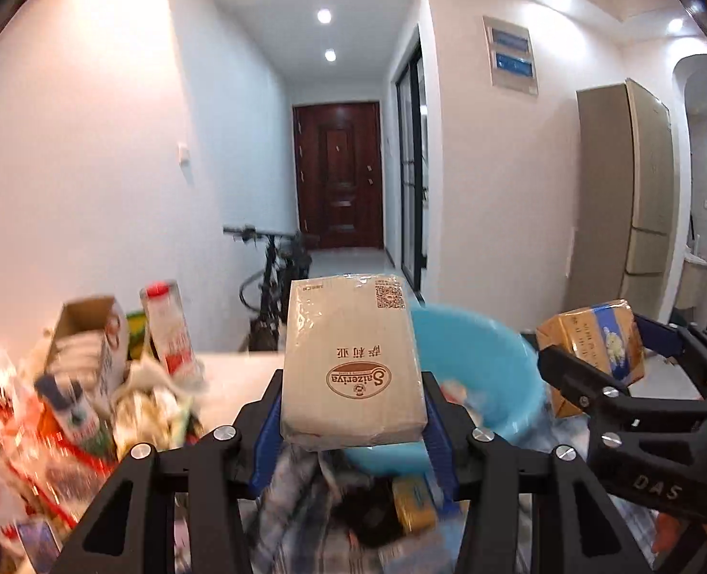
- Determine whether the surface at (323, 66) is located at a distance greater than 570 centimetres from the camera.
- no
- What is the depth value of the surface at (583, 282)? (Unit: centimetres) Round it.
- around 142 centimetres
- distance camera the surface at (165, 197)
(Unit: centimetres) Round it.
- around 101 centimetres
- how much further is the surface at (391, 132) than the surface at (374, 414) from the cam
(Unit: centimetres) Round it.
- around 300 centimetres
